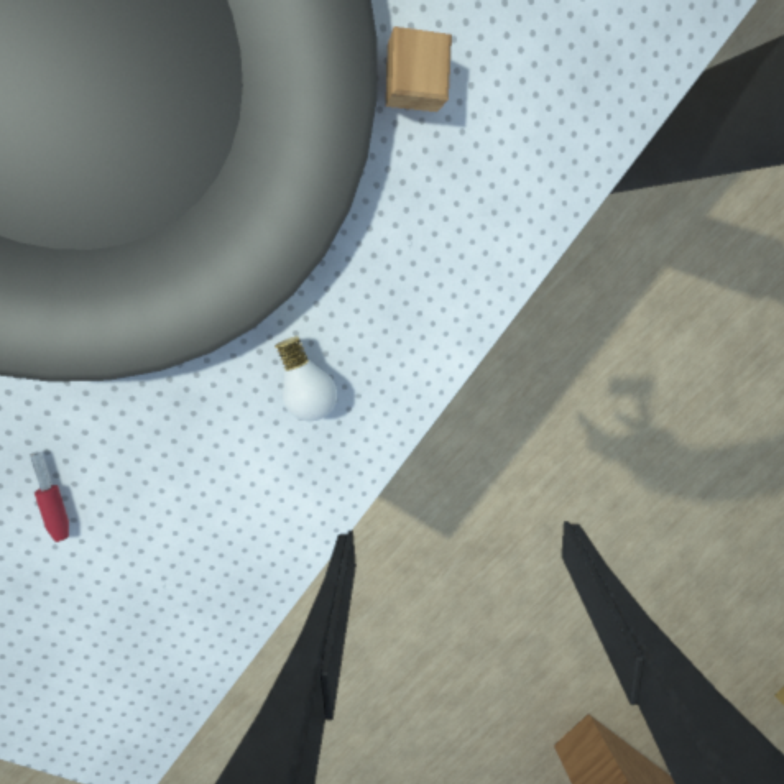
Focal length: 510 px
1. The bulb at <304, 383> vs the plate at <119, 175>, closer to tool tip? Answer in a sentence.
I'd say the bulb.
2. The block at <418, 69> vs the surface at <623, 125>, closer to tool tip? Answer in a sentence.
I'd say the block at <418, 69>.
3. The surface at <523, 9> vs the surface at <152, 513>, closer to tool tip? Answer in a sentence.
I'd say the surface at <152, 513>.
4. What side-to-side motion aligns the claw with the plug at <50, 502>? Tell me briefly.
Best guess: 0.172 metres to the left.
